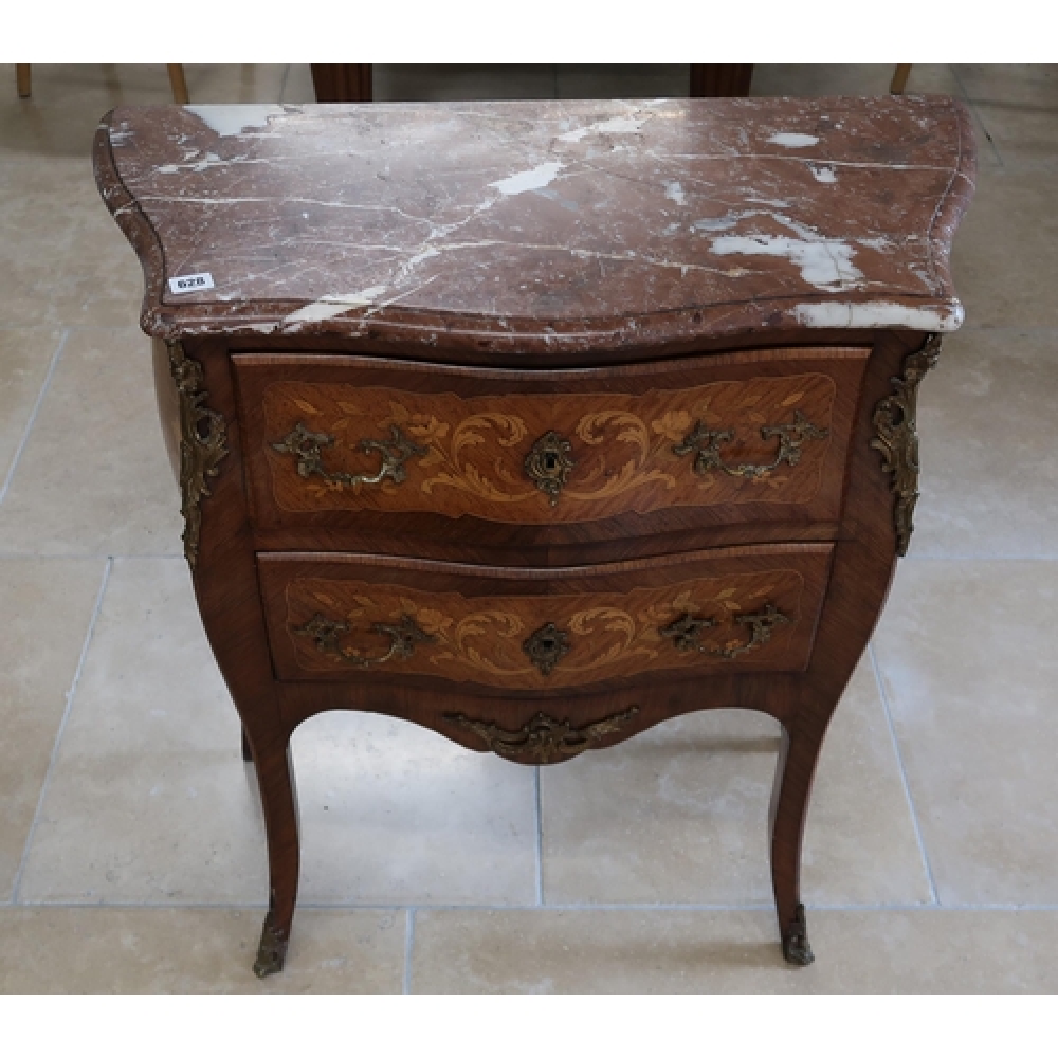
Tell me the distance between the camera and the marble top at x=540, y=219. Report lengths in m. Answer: Approx. 1.84 metres
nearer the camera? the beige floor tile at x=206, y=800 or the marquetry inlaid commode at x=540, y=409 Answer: The marquetry inlaid commode
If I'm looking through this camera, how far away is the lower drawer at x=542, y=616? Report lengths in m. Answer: Approx. 1.93 metres
